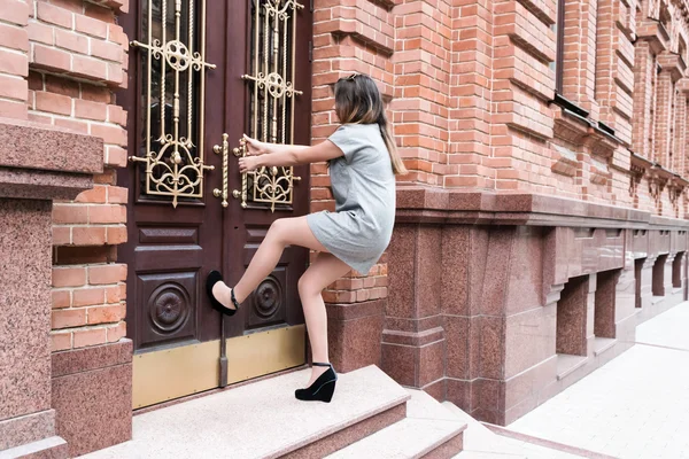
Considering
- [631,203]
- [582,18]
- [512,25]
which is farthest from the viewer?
[631,203]

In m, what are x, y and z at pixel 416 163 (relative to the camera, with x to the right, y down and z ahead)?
(0.56, -0.51, 4.84)

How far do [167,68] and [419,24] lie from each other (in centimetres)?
219

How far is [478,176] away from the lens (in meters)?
5.16

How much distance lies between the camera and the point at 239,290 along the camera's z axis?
3516mm

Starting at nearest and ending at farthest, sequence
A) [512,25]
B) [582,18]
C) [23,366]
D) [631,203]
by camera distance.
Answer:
[23,366]
[512,25]
[582,18]
[631,203]

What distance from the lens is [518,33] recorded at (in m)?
5.31

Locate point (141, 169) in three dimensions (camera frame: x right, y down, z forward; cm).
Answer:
(-108, -32, 334)

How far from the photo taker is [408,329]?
473 cm

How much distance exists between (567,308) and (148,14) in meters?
5.38

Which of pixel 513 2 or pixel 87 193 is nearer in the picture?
pixel 87 193

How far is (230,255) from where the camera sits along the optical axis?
388cm

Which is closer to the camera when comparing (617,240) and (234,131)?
(234,131)

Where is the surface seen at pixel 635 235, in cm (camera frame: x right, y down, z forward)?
(431, 9, 926)

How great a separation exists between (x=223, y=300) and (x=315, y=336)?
57 cm

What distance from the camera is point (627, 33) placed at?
28.4 feet

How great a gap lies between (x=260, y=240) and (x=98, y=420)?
1632 millimetres

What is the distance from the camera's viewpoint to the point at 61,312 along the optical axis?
8.73ft

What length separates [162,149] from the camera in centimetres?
342

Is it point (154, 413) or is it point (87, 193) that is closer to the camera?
point (87, 193)

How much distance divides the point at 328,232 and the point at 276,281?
1071 mm

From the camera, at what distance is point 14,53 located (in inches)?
89.9

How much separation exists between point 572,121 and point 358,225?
4.26 meters
